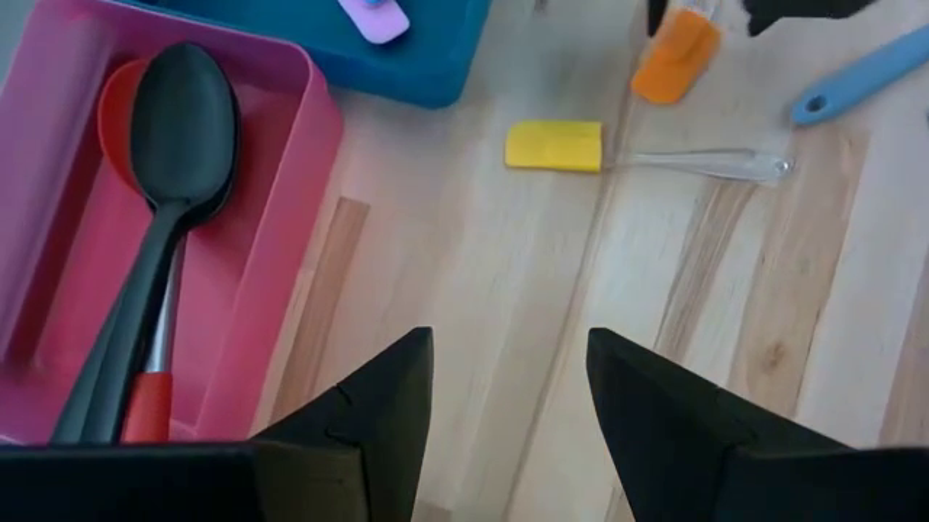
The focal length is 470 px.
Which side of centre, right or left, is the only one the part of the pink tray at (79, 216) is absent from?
Right
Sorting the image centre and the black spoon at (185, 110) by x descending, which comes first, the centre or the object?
The centre
